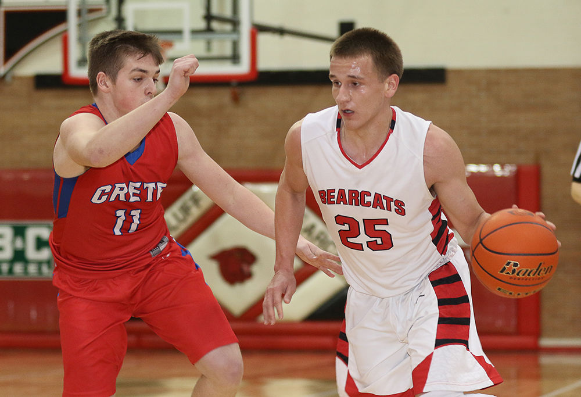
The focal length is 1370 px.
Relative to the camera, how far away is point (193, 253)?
13969 millimetres

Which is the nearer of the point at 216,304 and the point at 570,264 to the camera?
the point at 216,304

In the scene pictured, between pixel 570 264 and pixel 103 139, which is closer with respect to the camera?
pixel 103 139

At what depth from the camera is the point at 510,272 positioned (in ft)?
18.3

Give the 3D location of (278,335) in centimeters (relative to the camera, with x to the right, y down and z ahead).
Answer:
(-13, 137, 1376)

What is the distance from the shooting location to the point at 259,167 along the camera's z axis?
50.0 ft

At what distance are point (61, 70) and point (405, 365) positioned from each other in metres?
10.6

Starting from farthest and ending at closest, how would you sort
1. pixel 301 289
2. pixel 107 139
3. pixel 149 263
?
pixel 301 289
pixel 149 263
pixel 107 139

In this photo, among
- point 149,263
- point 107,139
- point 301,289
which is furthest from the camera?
point 301,289

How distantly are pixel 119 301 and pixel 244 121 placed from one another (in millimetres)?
9194

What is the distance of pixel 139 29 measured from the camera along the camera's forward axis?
14.6m

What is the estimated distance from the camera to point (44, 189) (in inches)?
560

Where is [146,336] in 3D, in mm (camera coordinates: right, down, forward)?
(-1469, 1407, 13961)

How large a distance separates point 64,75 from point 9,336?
278cm

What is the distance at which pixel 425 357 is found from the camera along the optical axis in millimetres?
5551

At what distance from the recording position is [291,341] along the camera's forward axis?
13625 mm

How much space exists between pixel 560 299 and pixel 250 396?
527 cm

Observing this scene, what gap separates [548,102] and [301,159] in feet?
28.7

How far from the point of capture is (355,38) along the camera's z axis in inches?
232

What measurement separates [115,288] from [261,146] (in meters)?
9.10

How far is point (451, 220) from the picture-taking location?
599 centimetres

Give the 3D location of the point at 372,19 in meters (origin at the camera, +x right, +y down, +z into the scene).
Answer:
(0.90, -1.98, 15.13)

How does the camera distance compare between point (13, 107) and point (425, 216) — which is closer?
point (425, 216)
